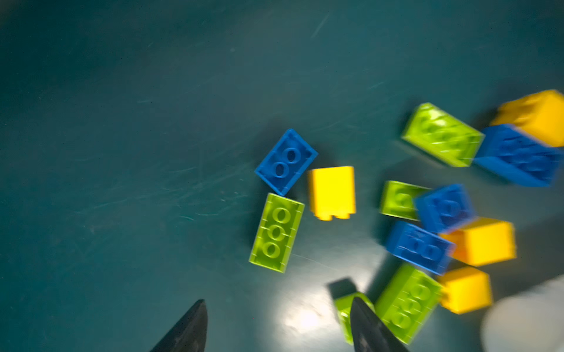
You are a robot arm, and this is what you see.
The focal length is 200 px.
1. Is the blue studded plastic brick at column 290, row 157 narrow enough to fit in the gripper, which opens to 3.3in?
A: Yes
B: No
A
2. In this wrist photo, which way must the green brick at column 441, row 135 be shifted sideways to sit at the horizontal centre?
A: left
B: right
A
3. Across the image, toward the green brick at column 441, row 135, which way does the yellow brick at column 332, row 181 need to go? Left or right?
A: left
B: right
B
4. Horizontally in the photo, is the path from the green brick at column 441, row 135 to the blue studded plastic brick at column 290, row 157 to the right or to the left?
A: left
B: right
A
